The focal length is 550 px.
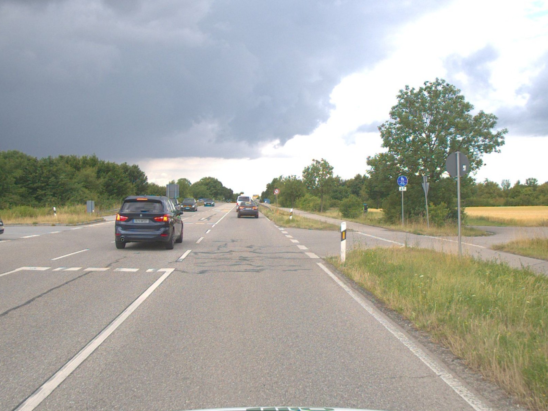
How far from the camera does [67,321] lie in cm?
702

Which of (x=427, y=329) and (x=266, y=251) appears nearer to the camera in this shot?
(x=427, y=329)

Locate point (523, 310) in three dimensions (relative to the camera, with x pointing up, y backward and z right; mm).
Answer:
(-1177, -6575, 2933)

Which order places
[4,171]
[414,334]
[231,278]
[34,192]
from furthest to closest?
[34,192] → [4,171] → [231,278] → [414,334]

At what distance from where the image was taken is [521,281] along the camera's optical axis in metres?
9.17

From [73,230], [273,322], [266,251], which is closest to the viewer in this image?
[273,322]

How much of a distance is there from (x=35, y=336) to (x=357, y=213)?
1779 inches

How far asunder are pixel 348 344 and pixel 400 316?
5.78 ft

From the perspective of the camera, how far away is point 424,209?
33.2 m

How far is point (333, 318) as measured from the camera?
7594 mm

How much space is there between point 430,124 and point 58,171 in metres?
41.7

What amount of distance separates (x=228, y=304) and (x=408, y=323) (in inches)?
107

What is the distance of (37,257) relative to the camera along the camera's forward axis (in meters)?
14.6

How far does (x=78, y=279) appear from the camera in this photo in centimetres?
1062

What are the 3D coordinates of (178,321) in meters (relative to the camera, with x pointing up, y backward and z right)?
(-1.44, -7.15, -1.23)

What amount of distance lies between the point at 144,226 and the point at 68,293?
303 inches

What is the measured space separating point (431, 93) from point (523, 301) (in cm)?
2864

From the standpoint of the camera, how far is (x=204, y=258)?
14879 millimetres

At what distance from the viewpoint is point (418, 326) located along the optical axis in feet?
22.6

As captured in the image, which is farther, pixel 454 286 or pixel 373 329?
pixel 454 286

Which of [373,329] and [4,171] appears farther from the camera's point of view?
[4,171]

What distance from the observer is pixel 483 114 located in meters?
33.2

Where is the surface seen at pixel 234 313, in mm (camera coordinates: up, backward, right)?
(-1432, -7650, -552)
